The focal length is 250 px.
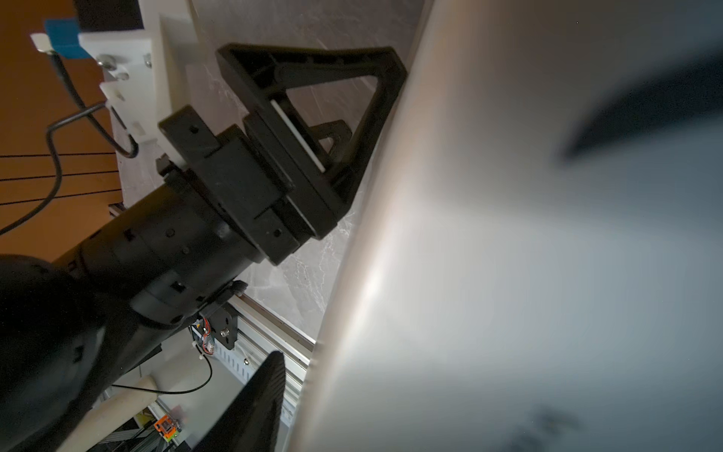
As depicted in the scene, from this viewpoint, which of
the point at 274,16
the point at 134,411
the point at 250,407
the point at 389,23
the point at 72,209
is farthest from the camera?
the point at 134,411

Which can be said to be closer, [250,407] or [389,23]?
[250,407]

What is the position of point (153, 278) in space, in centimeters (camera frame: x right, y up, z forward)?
(-8.3, -2.3, 10.5)

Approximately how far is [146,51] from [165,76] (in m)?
0.02

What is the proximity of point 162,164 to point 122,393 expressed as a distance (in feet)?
2.28

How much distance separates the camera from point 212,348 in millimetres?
414

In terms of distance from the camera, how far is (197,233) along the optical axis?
110mm

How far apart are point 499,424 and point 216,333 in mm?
392

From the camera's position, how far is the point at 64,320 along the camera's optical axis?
75 mm

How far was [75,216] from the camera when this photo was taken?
0.49 meters

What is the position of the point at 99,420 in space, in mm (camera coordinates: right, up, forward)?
(-511, -380, 511)

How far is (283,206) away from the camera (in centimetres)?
10.1

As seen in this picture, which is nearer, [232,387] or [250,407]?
[250,407]

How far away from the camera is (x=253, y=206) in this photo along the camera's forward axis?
96 millimetres

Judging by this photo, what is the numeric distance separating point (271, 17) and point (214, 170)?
7.91 inches

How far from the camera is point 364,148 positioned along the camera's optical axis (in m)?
0.10

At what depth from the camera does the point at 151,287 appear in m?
0.11

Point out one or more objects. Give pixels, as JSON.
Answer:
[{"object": "white book", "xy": [508, 274]}]
